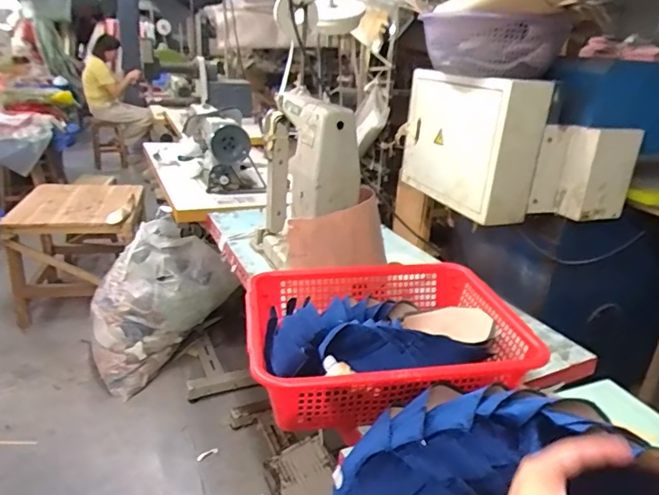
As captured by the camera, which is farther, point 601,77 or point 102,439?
point 102,439

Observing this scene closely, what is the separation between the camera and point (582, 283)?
58.30 inches

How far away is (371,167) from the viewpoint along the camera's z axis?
2721 millimetres

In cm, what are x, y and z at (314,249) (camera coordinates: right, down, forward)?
(-2.9, 0.4, 94.0)

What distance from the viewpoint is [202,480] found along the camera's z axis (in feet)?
4.630

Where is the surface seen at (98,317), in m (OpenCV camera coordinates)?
(-0.811, 0.246, 1.689)

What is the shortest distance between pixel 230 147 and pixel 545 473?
52.74 inches

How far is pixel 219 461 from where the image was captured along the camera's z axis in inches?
58.07

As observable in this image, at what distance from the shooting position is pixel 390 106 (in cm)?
250.2

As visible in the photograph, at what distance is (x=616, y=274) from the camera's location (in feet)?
4.773

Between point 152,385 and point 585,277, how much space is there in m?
1.513

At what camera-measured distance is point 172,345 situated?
1.804 meters

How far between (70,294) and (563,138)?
6.338ft

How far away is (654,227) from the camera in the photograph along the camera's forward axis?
1.386 metres

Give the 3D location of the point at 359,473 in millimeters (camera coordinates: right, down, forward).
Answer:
(33, 253, 540)

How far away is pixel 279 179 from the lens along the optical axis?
1137mm

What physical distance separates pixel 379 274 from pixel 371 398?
299mm

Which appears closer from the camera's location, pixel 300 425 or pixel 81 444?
pixel 300 425

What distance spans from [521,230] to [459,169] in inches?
10.59

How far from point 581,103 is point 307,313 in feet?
3.201

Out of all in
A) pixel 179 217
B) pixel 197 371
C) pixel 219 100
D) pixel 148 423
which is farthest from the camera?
pixel 219 100

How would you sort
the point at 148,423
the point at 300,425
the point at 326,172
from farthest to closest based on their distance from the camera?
the point at 148,423, the point at 326,172, the point at 300,425

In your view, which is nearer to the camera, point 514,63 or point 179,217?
point 514,63
